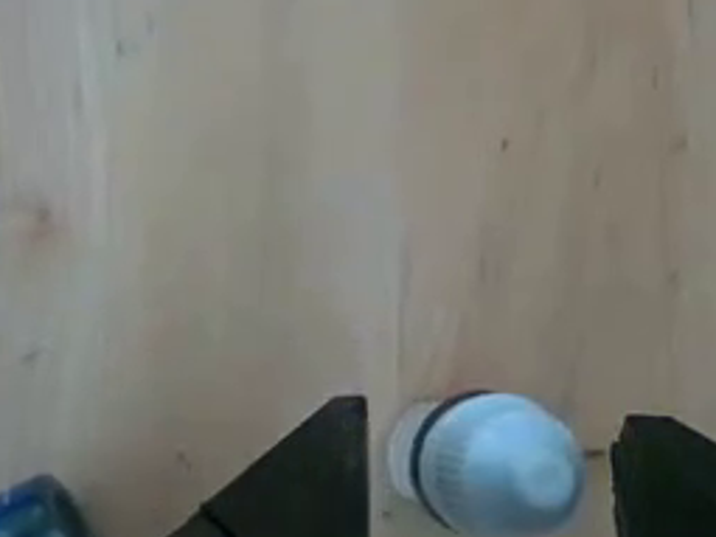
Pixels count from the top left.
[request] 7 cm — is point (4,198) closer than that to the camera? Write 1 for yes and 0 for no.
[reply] 0
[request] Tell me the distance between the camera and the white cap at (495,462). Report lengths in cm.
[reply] Around 10.1 cm
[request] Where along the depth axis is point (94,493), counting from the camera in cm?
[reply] Around 13.1 cm
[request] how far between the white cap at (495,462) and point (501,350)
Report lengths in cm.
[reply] Around 4.1 cm
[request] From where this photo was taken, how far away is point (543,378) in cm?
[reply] Around 14.0 cm
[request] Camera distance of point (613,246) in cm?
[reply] Around 14.5 cm
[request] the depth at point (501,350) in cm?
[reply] Around 14.0 cm
